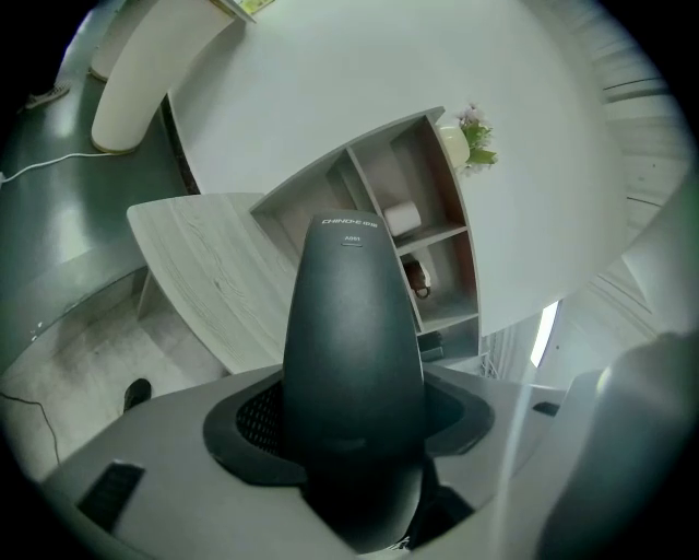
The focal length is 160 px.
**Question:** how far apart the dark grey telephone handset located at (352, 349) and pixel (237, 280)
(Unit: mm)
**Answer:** 361

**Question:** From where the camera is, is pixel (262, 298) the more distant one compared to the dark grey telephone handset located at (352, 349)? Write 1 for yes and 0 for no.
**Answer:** 1

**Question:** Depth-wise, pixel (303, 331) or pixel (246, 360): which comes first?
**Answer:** pixel (303, 331)

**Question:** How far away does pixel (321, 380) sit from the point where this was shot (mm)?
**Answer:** 75

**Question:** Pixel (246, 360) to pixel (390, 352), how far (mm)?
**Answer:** 329

